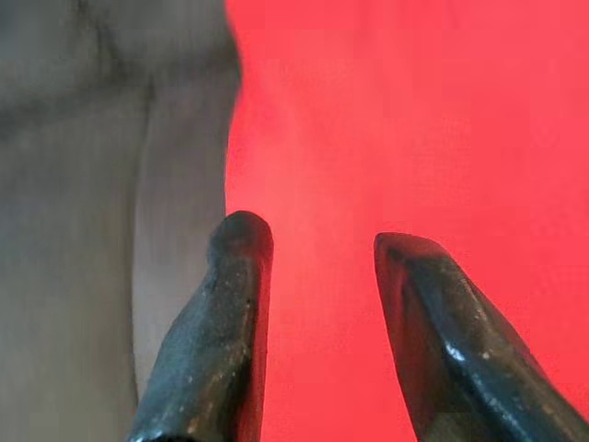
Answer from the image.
The distance from the camera to pixel <417, 245> is 7.9 cm.
From the viewpoint of this photo, pixel <131, 262> is 41.2 cm away.
Of pixel <155, 173> and pixel <69, 366>, the one in front from the camera's view is pixel <69, 366>.
The distance of pixel <135, 180> from pixel <436, 360> is about 48.2 cm.
The distance between the lens and pixel <135, 180> is 47.7 cm.
